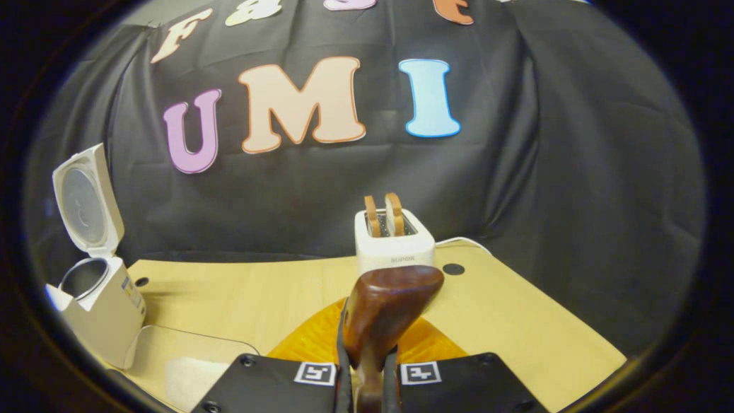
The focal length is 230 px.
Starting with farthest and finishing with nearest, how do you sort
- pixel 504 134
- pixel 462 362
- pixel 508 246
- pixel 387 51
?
pixel 508 246
pixel 504 134
pixel 387 51
pixel 462 362

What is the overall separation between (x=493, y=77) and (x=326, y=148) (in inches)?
26.46

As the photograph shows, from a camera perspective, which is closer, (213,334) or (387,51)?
(213,334)

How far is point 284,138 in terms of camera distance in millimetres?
588

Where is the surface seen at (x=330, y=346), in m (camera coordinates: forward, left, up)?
(0.081, 0.016, -0.070)

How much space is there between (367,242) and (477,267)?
0.33 m

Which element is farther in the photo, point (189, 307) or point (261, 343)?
point (189, 307)

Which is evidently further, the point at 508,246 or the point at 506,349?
the point at 508,246

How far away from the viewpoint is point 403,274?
0.07m

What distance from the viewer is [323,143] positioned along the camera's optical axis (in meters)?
0.61

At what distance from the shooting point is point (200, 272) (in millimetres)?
489

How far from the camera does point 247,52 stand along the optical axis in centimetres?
49.0

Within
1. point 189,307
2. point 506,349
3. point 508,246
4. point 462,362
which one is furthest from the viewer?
point 508,246

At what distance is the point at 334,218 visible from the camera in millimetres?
667

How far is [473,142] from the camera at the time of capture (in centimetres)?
63.9

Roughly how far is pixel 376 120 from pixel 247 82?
0.43 m

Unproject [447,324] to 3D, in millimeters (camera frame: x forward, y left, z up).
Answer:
(324, -138, -229)

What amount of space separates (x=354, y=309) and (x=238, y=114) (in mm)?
701

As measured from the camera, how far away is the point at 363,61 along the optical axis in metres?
0.58

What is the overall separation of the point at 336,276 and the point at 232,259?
422mm

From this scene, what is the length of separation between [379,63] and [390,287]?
0.75 meters

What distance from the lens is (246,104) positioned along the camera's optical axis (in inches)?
21.29

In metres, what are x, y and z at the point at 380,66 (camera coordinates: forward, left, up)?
(0.587, -0.039, 0.501)
